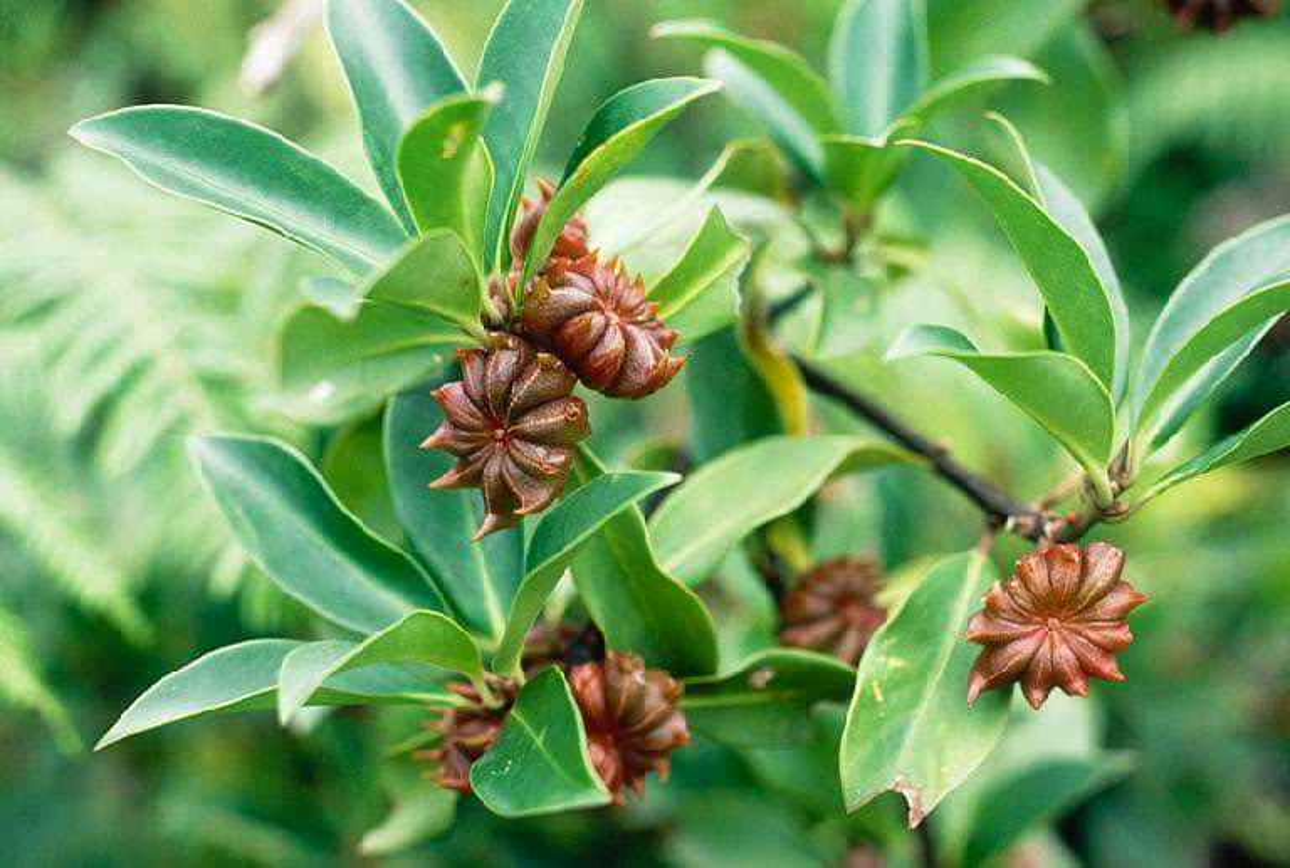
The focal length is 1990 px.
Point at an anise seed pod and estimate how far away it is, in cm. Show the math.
Position in the image: (509, 428)
Endpoints: (504, 526), (514, 334)
Apparent span = sqrt((514 - 504)^2 + (526 - 334)^2) = 192 px
Physical span: about 3.1 cm
Distance from the camera = focal length * physical span / apparent span = 1990 * 3.1 / 192 = 32.1 cm
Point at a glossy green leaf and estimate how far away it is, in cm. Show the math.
Position in the image: (251, 687)
Endpoints: (113, 724), (442, 690)
Apparent span = sqrt((442 - 113)^2 + (724 - 690)^2) = 331 px
Physical span: about 5.4 cm
Distance from the camera = focal length * physical span / apparent span = 1990 * 5.4 / 331 = 32.5 cm
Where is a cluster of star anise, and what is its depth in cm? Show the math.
Position in the image: (543, 370)
Endpoints: (476, 538), (610, 259)
Apparent span = sqrt((610 - 476)^2 + (538 - 259)^2) = 310 px
Physical span: about 5.0 cm
Distance from the camera = focal length * physical span / apparent span = 1990 * 5.0 / 310 = 32.1 cm
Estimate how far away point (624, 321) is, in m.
0.325
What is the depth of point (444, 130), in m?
0.289
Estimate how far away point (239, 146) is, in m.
0.325
